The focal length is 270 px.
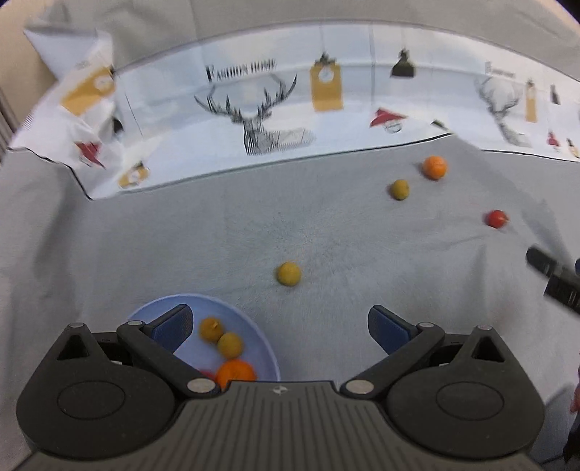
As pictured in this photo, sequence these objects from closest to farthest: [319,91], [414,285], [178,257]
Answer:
[414,285], [178,257], [319,91]

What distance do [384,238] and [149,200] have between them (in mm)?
345

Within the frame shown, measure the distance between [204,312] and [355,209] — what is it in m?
0.229

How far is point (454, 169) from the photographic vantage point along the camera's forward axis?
0.376 metres

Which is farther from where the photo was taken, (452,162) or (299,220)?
(452,162)

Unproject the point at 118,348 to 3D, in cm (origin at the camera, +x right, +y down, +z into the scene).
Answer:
(-6.0, 3.9, 8.0)

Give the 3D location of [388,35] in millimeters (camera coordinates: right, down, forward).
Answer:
(197, -384, 363)

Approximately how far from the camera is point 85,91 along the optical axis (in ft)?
1.039

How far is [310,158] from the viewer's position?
0.411m

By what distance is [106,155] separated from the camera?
0.406 meters

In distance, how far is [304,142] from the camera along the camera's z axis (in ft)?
1.417

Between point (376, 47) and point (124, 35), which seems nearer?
point (124, 35)

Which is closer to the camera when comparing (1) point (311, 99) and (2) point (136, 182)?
(2) point (136, 182)

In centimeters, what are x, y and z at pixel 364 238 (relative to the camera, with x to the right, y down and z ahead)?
(10.1, -0.4, 32.6)

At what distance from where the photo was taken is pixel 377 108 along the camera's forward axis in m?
0.458

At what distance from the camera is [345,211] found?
35.0 centimetres

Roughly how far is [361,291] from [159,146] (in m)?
0.432

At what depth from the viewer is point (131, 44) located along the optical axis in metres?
0.320

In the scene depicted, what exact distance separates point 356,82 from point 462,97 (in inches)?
10.31

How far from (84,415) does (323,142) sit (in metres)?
0.455

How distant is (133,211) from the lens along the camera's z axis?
37.2 centimetres

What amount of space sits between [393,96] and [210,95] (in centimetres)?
36.0

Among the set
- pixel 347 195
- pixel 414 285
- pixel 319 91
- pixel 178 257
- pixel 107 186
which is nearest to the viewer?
pixel 414 285
